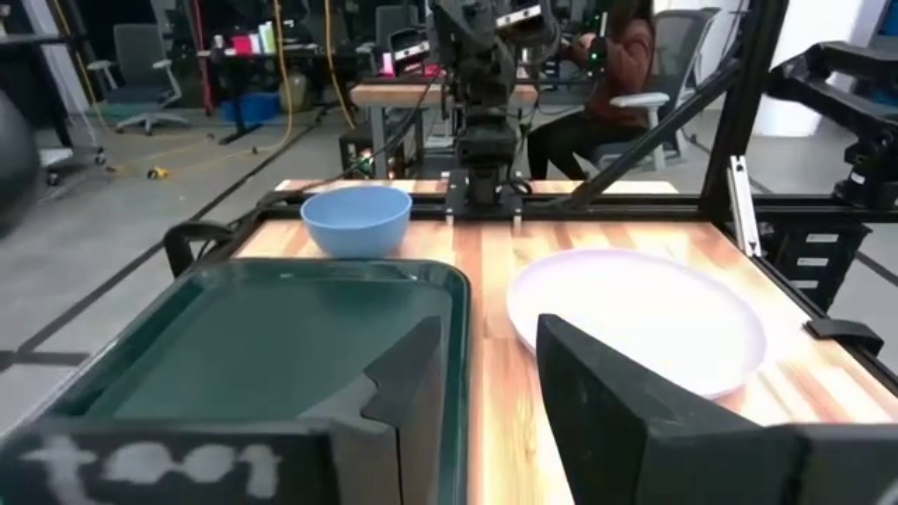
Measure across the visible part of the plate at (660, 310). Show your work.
Real size ≈ 25.5 cm
Edges: (512, 282), (765, 349)
Size in the image = √((765 - 512)² + (349 - 282)²) = 262 px
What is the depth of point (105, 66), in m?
4.333
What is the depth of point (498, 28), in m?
0.507
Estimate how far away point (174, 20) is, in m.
4.426
